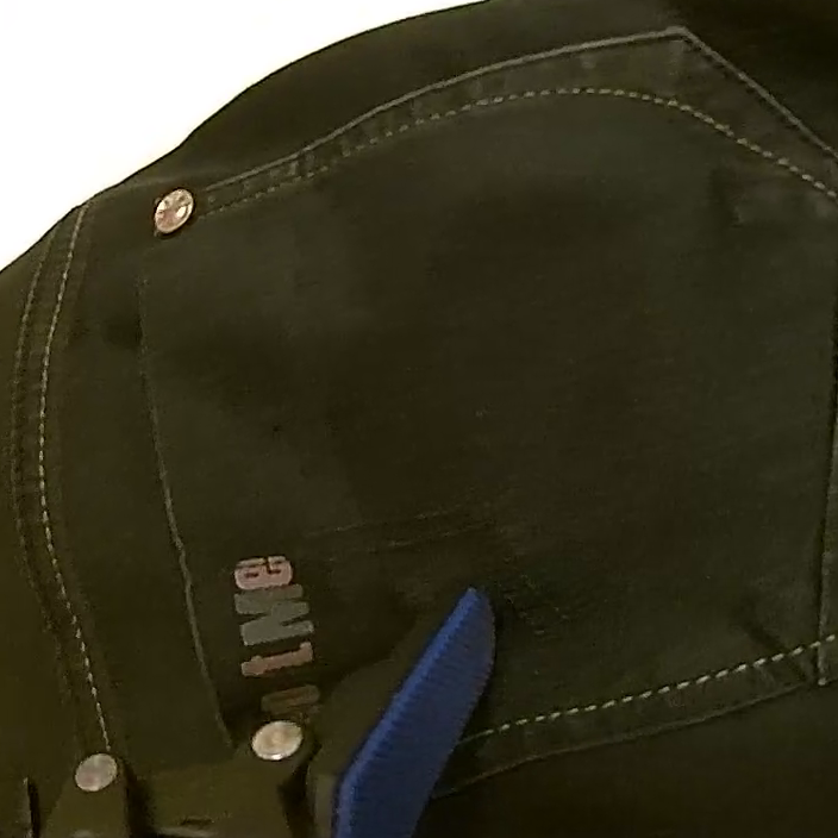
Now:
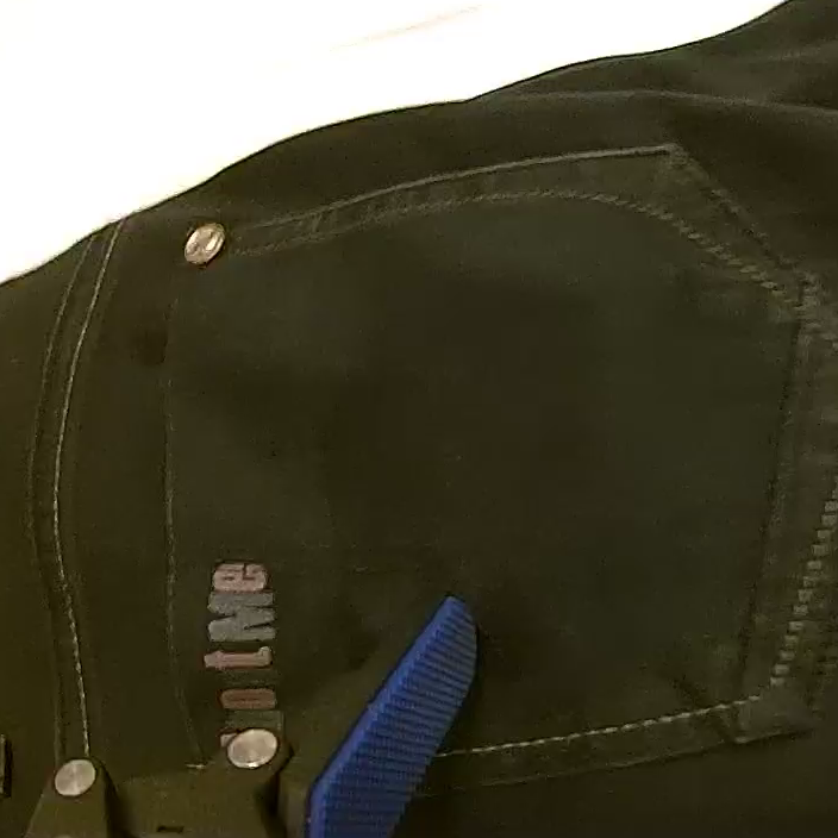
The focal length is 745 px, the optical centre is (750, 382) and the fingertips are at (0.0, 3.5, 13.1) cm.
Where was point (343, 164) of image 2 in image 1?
[321, 99]
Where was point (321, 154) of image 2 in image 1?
[297, 90]
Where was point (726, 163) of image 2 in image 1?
[745, 44]
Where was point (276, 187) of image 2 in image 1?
[251, 137]
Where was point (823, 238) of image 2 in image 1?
out of view
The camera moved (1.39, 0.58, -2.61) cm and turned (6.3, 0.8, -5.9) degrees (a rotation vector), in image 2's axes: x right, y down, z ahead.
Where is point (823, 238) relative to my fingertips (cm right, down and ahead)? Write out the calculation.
Match in image 1: out of view, so can't triangulate
Depth by eye ≈ 17.2 cm
Right of the camera = (x - centre x) * depth / focal length = (823 - 750) * 17.2 / 745 = 1.7 cm
Down from the camera = (y - centre y) * depth / focal length = (238 - 382) * 17.2 / 745 = -3.3 cm
Offset = (right, down, depth) - fingertips = (1.7, -3.3, 17.2) - (0.0, 3.5, 13.1) = (1.7, -6.8, 4.1) cm
Would closing now pinch that exact spot? no
